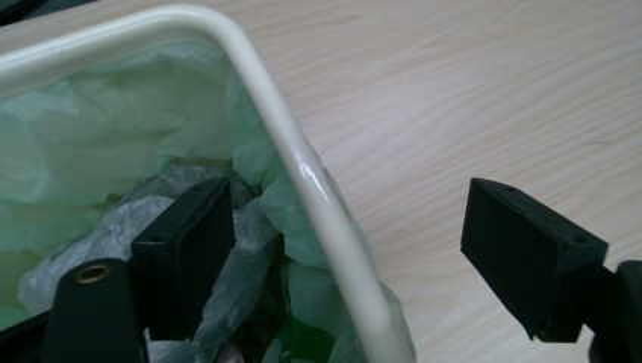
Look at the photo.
(1) Quick one: the point at (514, 207) nearer the lens than the point at (606, 229)? True or false?
Solution: True.
(2) Distance of the point at (268, 115) from the lens? Give it in mm. A rough figure will do.
Solution: Roughly 93 millimeters.
(3) The point at (376, 130) from the point at (514, 207), distance? Give it in mm. A rough figure will do.
Solution: Roughly 185 millimeters.
(4) The point at (459, 26) is how far from the camera? Give it in mm. A rough figure will do.
Solution: Roughly 294 millimeters.
